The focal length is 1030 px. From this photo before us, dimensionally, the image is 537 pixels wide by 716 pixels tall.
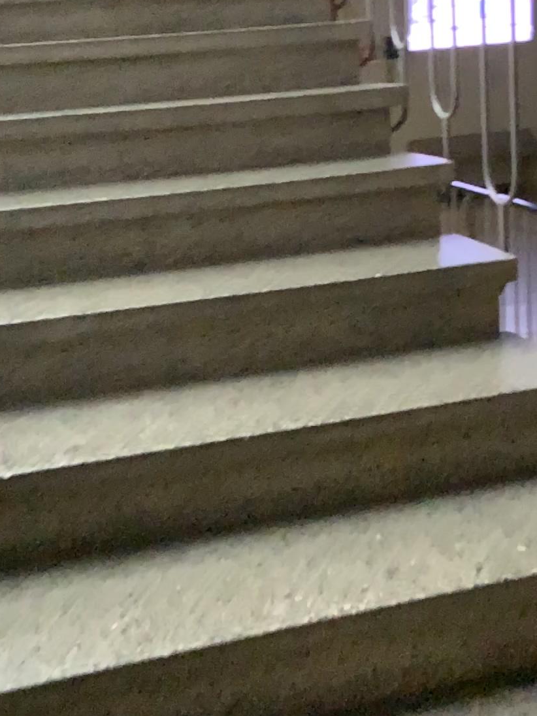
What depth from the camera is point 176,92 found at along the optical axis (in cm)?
250

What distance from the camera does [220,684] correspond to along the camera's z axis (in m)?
1.37

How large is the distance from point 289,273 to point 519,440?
0.54 meters

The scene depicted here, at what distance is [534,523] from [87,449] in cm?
69

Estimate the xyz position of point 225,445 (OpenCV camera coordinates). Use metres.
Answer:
(-0.07, 0.13, 1.62)

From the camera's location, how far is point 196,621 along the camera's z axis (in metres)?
1.38

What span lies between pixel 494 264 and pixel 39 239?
2.96ft

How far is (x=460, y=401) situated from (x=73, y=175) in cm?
111

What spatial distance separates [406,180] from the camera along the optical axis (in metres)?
2.21

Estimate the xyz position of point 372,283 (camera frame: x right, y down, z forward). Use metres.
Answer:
(0.19, -0.14, 1.92)

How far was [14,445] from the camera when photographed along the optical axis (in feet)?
5.36

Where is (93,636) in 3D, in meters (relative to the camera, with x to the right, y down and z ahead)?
(-0.23, 0.36, 1.37)

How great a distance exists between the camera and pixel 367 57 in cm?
270

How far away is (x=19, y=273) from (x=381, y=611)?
3.52ft

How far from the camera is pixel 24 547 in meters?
1.63

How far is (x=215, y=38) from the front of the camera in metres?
2.71

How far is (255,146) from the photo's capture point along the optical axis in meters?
2.39
